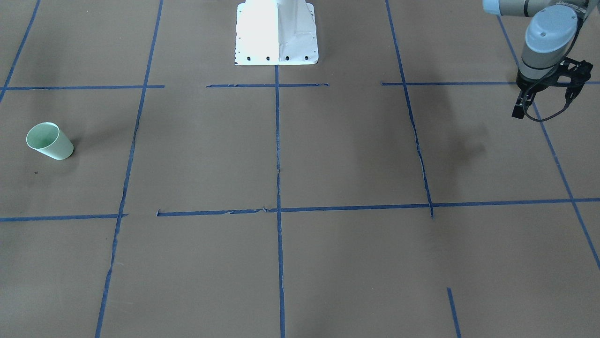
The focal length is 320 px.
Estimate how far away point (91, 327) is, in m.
0.706
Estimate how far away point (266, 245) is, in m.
0.798
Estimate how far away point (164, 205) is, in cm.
82.3
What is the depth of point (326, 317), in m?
0.733
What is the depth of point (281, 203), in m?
0.842
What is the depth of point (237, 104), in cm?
96.2
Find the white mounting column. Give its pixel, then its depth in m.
(268, 32), 1.004 m
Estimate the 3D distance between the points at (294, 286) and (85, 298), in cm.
47.2
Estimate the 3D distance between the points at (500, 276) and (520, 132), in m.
0.447
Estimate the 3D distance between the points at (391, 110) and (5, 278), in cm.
106.9
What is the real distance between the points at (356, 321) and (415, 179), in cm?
39.8
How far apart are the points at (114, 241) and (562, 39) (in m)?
1.052
